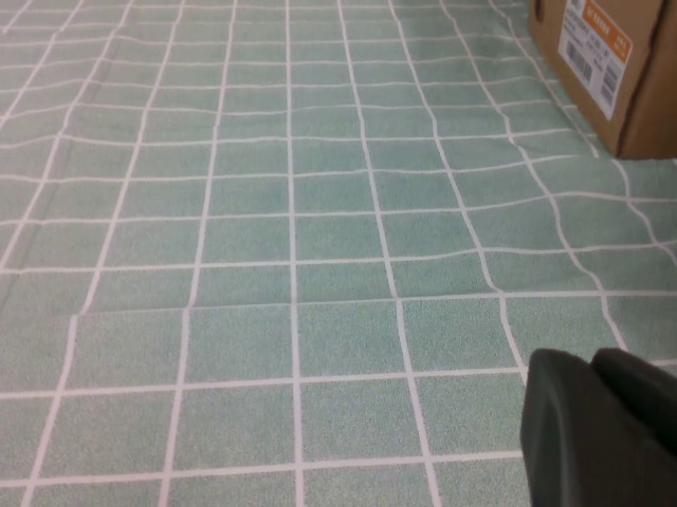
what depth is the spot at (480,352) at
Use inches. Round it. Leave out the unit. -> 11
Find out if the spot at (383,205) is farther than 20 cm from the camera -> Yes.
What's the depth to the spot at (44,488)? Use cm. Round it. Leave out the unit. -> 23
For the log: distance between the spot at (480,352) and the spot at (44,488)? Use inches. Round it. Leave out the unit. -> 7
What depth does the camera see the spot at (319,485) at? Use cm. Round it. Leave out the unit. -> 23
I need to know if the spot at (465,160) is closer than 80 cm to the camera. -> Yes.
